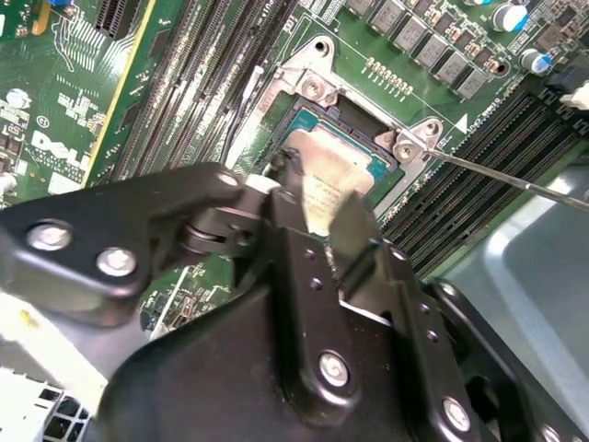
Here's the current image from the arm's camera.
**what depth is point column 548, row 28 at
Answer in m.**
0.130 meters.

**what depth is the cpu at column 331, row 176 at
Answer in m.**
0.155 meters.

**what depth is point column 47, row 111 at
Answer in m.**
0.151 meters.

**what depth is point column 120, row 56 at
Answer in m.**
0.139 meters.

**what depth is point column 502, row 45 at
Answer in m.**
0.133 meters.

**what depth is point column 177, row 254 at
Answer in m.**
0.105 meters.

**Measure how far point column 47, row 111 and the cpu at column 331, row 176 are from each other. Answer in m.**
0.122 meters.

